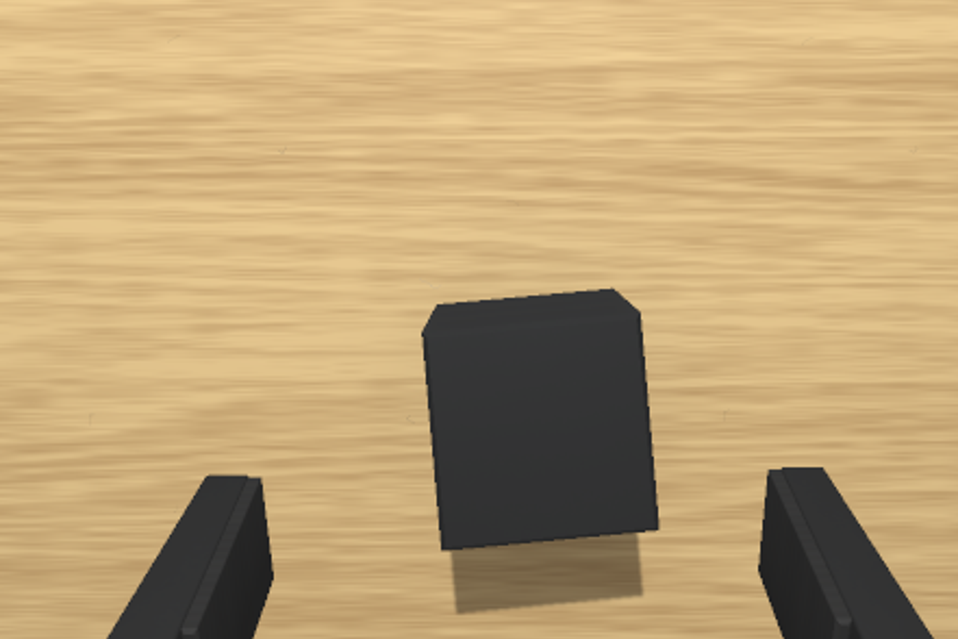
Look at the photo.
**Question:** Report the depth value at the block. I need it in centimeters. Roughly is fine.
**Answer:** About 19cm from the camera.

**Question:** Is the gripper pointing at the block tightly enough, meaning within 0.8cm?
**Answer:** No.

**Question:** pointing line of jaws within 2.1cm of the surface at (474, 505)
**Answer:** No.

